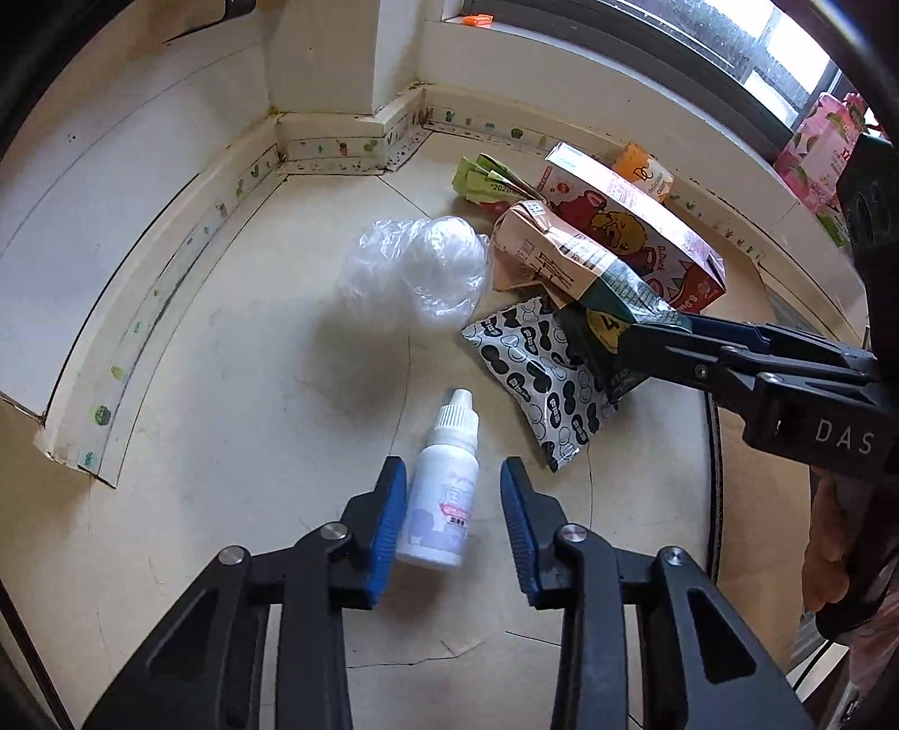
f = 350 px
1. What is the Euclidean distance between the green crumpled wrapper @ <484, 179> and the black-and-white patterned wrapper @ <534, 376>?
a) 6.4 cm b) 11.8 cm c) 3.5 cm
b
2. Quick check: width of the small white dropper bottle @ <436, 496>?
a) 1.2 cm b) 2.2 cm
b
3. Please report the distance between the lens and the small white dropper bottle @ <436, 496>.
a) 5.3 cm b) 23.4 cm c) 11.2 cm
c
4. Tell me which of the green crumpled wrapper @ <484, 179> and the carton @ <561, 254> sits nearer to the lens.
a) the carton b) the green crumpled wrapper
a
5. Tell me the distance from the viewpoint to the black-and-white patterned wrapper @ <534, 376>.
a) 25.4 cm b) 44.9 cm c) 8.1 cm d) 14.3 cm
d
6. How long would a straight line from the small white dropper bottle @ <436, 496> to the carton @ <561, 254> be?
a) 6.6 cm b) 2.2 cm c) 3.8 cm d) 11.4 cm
d
